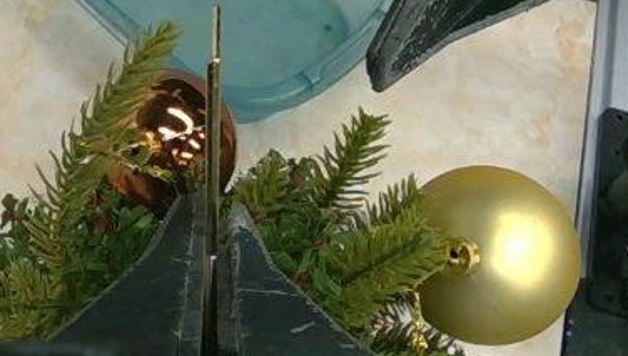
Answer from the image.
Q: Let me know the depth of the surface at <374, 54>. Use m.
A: 0.173 m
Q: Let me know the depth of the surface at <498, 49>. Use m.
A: 0.734 m
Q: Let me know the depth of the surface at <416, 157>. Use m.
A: 0.660 m
